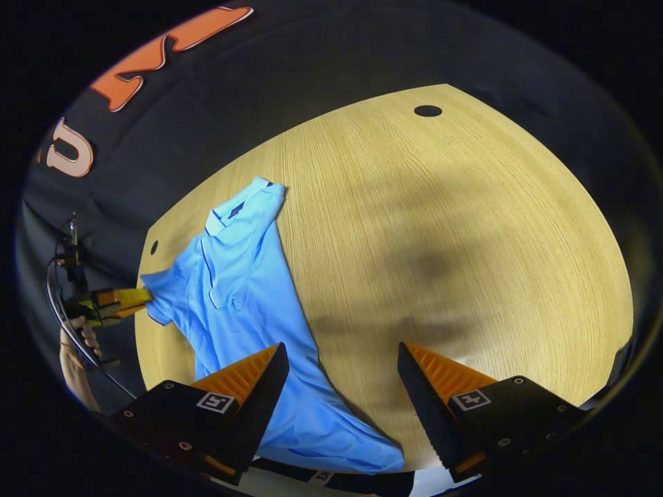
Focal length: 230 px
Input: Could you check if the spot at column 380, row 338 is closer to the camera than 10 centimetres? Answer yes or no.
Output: No.
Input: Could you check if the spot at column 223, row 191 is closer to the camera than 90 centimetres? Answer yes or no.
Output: Yes.
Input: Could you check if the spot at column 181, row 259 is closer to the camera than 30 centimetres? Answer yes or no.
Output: No.
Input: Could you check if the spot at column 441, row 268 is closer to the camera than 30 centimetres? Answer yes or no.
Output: Yes.
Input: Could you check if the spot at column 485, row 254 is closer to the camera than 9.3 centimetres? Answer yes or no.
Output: No.
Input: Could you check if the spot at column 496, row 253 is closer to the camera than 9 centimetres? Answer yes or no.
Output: No.
